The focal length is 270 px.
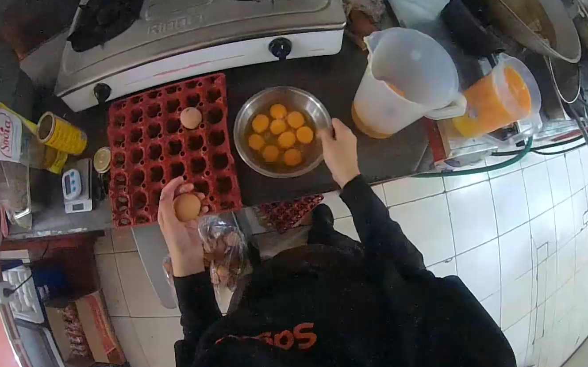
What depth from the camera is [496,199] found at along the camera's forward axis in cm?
143.3

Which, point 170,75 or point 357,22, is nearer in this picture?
point 170,75

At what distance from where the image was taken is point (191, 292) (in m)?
0.404

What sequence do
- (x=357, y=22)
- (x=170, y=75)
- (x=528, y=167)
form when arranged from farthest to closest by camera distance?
1. (x=528, y=167)
2. (x=357, y=22)
3. (x=170, y=75)

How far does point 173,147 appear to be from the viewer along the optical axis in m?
0.508

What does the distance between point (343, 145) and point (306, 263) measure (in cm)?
21.6

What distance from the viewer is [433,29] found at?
634 millimetres

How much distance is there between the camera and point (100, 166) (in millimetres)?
519

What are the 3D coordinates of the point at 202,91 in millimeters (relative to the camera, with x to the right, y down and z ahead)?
(-187, -185, 508)

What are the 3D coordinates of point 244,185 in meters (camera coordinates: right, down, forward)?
(-0.244, 0.010, 1.345)

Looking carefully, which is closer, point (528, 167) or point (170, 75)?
point (170, 75)

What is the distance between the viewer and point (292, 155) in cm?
51.9

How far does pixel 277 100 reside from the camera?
1.703 ft

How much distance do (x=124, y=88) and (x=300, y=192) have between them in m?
1.005

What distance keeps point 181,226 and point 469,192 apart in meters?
1.631

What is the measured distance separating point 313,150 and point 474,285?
154.6 cm

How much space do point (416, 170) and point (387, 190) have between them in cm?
89.8

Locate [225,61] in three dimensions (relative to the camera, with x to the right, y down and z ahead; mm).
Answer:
(-139, -241, 489)

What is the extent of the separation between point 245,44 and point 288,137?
0.688 ft

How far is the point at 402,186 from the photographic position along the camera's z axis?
4.645 feet

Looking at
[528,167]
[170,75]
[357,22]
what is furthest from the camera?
[528,167]

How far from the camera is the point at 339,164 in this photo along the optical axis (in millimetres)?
452
